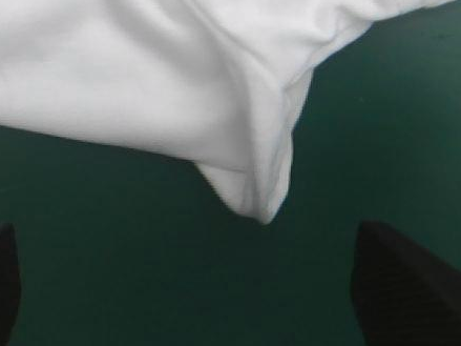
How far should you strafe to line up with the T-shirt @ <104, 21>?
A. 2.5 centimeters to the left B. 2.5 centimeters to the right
A
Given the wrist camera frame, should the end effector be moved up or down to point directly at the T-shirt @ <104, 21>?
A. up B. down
A
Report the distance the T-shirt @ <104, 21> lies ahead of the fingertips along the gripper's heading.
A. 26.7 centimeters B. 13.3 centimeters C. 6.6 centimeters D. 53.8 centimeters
C
